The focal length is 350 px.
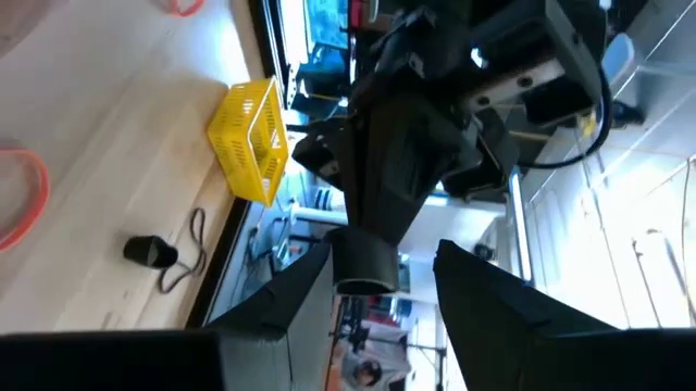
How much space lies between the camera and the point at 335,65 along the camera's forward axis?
2937 millimetres

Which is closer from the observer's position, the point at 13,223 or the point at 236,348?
the point at 236,348

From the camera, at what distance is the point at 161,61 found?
1.018 ft

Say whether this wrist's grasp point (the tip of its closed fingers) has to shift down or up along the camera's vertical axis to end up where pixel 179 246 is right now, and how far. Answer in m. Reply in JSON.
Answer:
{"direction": "down", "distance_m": 0.037}

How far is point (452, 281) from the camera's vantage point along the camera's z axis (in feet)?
0.289

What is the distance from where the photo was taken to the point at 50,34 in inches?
8.18

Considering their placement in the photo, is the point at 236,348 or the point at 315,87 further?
the point at 315,87

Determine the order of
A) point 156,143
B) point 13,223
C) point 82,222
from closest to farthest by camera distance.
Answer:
point 13,223 < point 82,222 < point 156,143

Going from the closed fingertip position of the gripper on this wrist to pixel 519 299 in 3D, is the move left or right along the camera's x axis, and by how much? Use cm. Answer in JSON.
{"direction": "right", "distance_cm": 2.1}

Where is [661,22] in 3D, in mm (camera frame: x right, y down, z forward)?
(2118, -1197, 2417)

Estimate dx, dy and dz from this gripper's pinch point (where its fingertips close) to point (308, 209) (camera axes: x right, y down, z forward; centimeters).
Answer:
(-62.6, 16.4, 457.5)

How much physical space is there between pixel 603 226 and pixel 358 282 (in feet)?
11.259

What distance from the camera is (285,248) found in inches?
146.11

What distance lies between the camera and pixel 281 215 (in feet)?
12.614

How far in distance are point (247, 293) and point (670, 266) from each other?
317.3 centimetres

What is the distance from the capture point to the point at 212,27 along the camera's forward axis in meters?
0.389

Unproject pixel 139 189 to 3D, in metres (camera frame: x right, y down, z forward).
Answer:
(-0.187, -0.005, 0.305)

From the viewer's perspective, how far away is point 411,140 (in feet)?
0.573

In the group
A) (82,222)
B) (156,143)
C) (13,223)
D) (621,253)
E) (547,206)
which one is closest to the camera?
(13,223)

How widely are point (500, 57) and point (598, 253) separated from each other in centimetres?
342.1

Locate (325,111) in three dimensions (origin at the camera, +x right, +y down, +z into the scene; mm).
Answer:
(-241, -696, 2921)

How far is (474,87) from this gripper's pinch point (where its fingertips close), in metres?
0.102

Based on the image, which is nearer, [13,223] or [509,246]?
[13,223]

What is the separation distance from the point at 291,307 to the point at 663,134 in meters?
3.263

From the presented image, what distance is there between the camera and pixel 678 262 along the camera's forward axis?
2.261 meters

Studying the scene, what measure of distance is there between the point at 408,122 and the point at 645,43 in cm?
330.6

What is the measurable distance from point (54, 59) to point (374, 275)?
23.4cm
